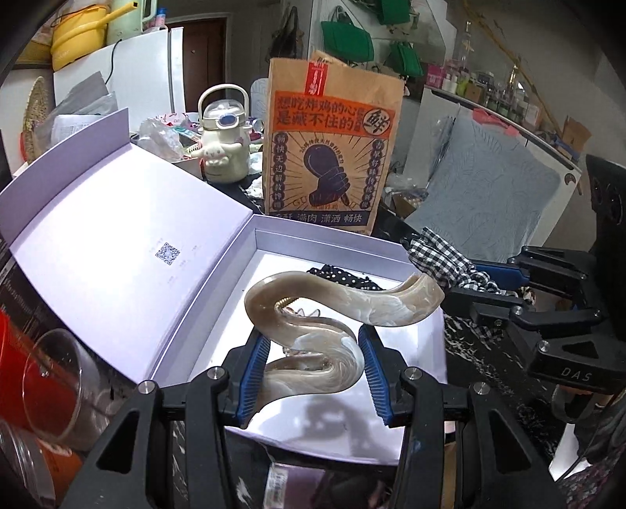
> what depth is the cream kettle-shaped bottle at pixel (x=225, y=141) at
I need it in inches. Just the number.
14.1
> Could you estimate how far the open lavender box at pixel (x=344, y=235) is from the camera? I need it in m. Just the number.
0.271
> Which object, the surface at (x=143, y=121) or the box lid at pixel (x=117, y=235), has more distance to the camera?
surface at (x=143, y=121)
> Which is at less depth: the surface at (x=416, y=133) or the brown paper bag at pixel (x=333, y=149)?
brown paper bag at pixel (x=333, y=149)
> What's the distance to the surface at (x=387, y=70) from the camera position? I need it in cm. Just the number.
165.0
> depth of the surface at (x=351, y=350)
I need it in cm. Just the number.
9.6
